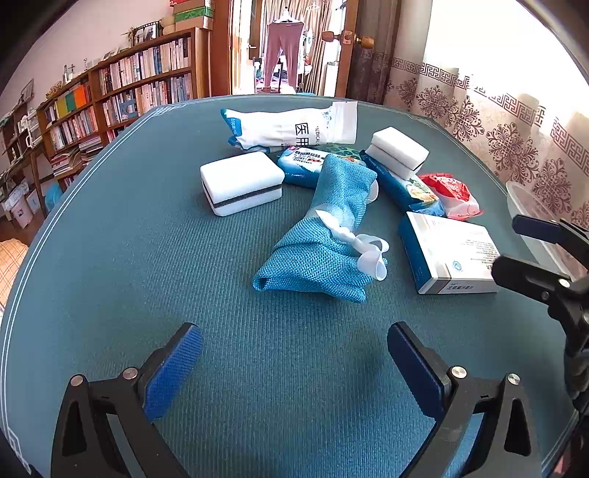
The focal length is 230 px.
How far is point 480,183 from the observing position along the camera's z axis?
27.2 cm

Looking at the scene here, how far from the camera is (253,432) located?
0.083 m

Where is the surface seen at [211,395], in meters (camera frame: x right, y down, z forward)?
(-0.042, 0.069, 0.093)

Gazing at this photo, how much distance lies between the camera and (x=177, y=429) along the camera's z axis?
0.256 feet

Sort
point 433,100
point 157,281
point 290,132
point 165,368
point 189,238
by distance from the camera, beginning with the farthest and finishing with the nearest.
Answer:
point 433,100
point 290,132
point 189,238
point 157,281
point 165,368

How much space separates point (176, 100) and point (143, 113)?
25.7 cm

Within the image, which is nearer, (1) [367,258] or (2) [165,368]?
(2) [165,368]

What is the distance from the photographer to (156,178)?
0.202 metres

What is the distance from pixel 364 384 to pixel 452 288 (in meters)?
0.094

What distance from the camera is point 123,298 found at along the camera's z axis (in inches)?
4.67

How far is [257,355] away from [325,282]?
0.171ft

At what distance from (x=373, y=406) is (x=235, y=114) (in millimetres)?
257

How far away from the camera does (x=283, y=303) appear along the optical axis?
0.129m

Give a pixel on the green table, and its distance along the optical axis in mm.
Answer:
(109, 257), 137 mm

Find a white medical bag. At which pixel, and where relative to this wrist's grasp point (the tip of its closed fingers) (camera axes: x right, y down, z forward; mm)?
(294, 127), offset (-1, -161, 62)

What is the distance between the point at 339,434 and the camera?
8.5cm

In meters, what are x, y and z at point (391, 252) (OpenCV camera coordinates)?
(0.071, -0.005, 0.159)

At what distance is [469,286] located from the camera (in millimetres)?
133

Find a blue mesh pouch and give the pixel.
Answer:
(324,236)

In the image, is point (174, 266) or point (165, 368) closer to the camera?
point (165, 368)
